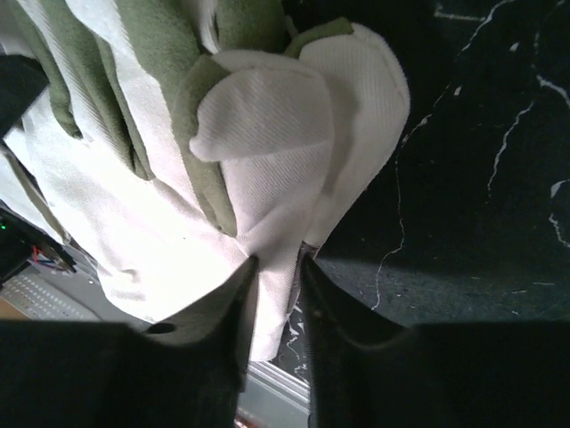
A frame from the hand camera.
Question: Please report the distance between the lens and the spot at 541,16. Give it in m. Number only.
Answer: 0.061

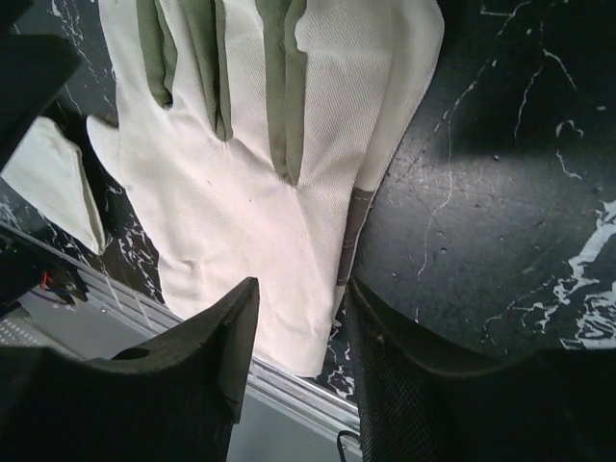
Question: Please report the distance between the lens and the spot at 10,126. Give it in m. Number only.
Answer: 0.132

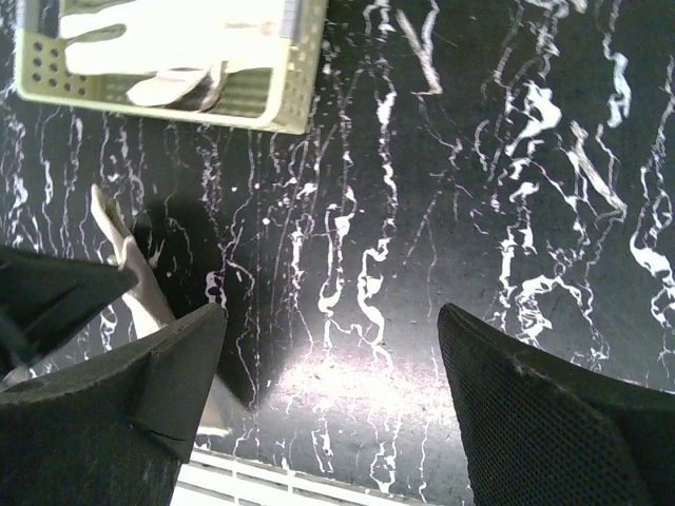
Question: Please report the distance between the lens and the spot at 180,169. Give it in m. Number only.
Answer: 0.442

